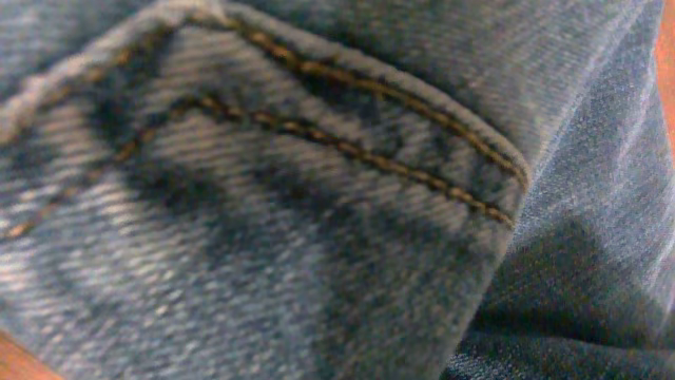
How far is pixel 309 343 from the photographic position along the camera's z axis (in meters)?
0.06

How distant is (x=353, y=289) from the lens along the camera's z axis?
0.06 m
